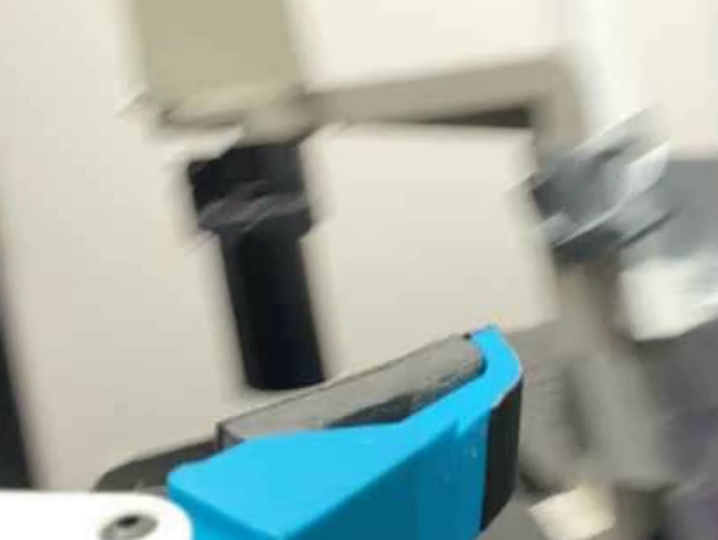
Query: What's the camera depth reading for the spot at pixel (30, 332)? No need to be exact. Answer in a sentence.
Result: The depth is 1.06 meters.
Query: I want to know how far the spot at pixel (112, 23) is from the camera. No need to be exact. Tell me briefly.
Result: Roughly 1.05 meters.
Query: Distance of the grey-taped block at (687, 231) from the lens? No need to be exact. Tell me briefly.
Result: Depth: 0.30 meters.
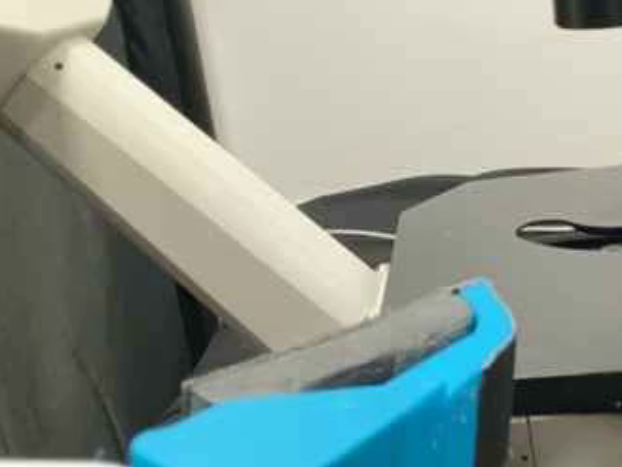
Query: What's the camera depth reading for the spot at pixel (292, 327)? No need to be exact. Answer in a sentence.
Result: The depth is 0.31 meters.
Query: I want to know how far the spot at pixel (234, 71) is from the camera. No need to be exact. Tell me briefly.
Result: Roughly 1.03 meters.
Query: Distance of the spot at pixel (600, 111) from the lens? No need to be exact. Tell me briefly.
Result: Depth: 0.95 meters.
